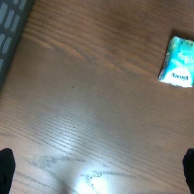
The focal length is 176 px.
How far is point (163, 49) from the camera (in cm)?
31.4
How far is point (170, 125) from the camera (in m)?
0.33
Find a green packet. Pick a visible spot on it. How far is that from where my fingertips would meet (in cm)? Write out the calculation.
Where the fingertips would meet: at (95, 159), depth: about 9.5 cm
Green packet: at (181, 61), depth: about 28.2 cm
Ahead = object depth - fingertip depth = 28.2 - 9.5 = 18.7 cm
Right of the fingertips: about 13.7 cm
Down from the fingertips: about -9.3 cm
Straight-line distance = sqrt(ahead^2 + right^2 + down^2) = sqrt(18.7^2 + 13.7^2 + (-9.3)^2) = 25.0 cm
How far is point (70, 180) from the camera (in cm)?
34.1
